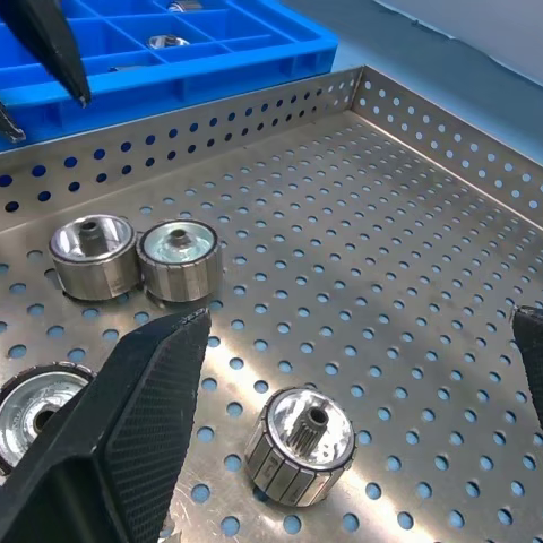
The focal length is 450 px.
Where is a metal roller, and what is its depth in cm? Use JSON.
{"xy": [301, 446], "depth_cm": 16.1}
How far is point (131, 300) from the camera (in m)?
0.226
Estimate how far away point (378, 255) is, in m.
0.298
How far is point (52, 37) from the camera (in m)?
0.156
